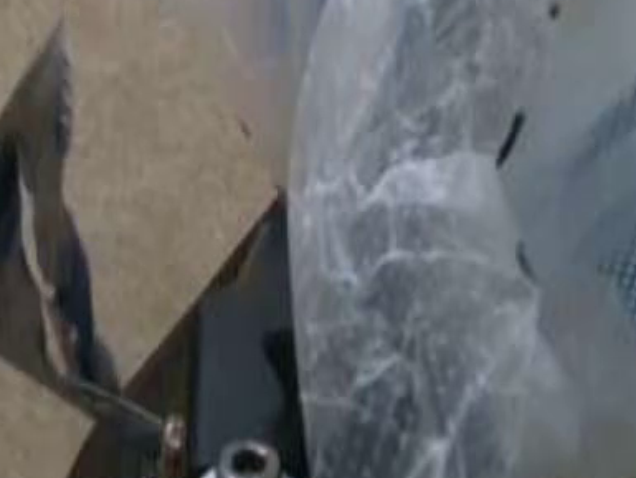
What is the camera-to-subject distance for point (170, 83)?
0.561 m

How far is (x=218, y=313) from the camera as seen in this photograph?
0.410 feet

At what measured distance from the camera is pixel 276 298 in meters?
0.125

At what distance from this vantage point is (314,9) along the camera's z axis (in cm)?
12.7

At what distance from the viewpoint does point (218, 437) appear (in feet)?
0.363

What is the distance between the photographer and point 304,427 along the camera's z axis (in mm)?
111

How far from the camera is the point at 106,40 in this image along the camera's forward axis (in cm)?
55.3

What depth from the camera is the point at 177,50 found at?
1.895 feet
